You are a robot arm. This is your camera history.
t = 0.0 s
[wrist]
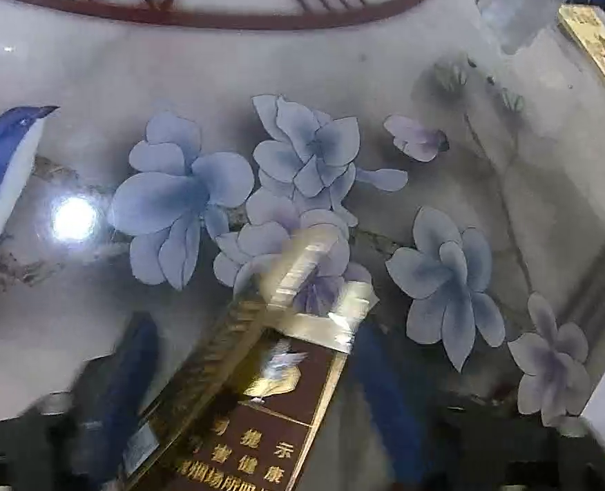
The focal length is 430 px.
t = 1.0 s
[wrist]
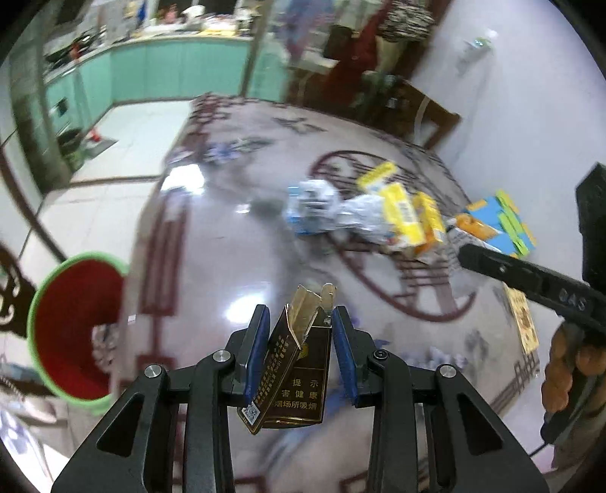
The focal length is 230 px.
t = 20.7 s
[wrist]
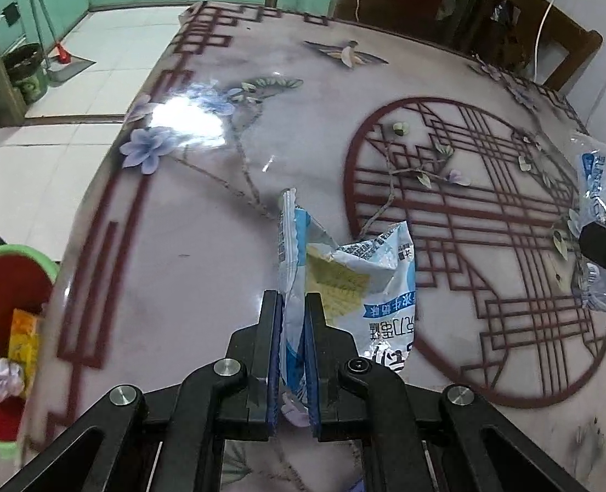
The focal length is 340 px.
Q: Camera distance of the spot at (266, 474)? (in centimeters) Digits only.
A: 18.9
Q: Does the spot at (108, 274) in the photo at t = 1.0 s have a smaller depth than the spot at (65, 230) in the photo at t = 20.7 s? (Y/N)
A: Y
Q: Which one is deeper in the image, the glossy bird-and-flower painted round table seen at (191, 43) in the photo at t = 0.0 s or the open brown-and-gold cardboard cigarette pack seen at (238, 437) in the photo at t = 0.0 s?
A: glossy bird-and-flower painted round table
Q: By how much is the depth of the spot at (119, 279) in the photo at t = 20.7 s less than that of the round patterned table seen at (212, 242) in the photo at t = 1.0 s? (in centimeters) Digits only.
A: 3.6
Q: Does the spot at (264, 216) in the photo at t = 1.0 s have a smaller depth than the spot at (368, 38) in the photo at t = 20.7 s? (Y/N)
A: Y
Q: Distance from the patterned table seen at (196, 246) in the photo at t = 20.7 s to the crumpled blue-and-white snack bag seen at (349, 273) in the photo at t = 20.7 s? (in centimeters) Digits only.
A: 15.7
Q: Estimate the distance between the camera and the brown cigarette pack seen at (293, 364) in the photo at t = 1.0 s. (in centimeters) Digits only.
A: 10.2
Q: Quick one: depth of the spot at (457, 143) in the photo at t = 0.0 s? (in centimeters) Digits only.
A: 20.5
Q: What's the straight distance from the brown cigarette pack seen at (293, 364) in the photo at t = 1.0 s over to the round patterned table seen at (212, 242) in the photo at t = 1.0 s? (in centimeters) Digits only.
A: 20.6
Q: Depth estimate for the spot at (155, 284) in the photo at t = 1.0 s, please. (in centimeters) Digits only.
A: 21.7
